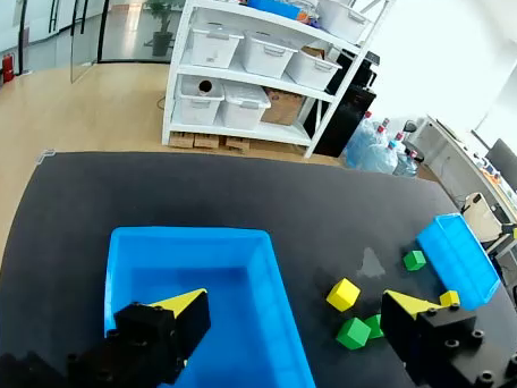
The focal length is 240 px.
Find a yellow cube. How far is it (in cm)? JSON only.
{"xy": [342, 297], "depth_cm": 29.2}
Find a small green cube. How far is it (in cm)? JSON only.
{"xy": [372, 321], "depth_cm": 29.4}
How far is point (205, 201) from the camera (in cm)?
34.2
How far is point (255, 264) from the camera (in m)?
0.271
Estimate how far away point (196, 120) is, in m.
1.372
